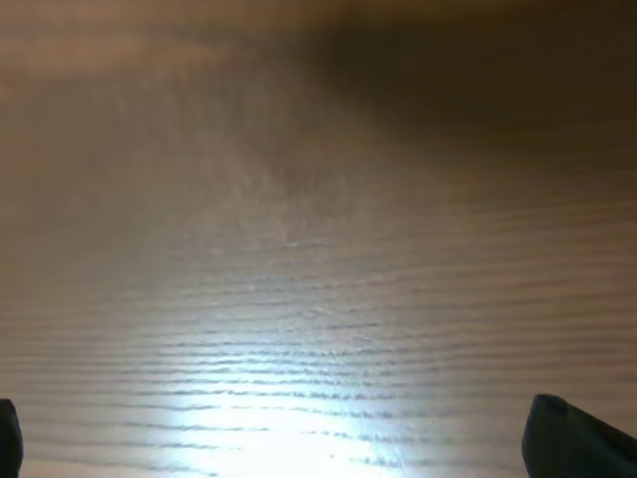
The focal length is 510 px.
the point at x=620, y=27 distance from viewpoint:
193 millimetres
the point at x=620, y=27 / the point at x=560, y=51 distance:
21 millimetres
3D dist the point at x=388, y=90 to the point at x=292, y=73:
38 millimetres
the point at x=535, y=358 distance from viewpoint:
201 millimetres
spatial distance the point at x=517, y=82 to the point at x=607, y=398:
122 millimetres
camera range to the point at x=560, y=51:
194 millimetres
